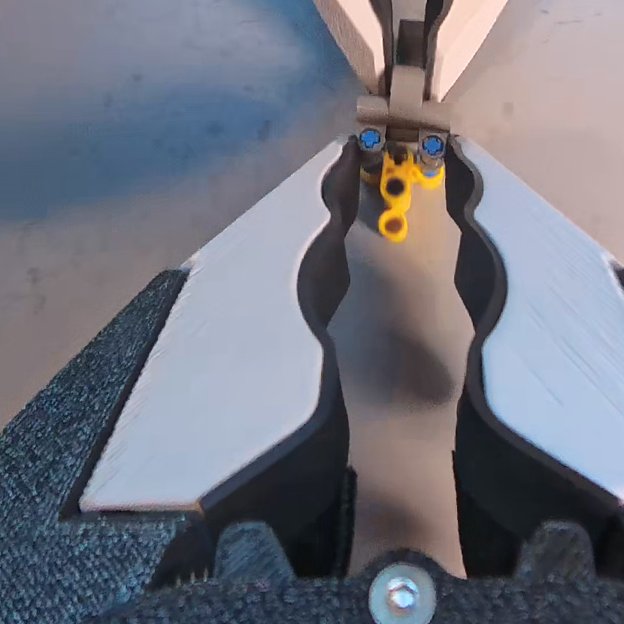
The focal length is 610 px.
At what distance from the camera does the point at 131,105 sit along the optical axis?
0.592 feet

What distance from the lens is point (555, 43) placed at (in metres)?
0.157

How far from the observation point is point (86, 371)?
0.281 ft

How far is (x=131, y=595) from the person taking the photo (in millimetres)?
64

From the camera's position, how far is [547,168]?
0.512ft

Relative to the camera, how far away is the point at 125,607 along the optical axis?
5.9 centimetres

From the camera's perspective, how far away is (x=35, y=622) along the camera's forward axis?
0.064 m
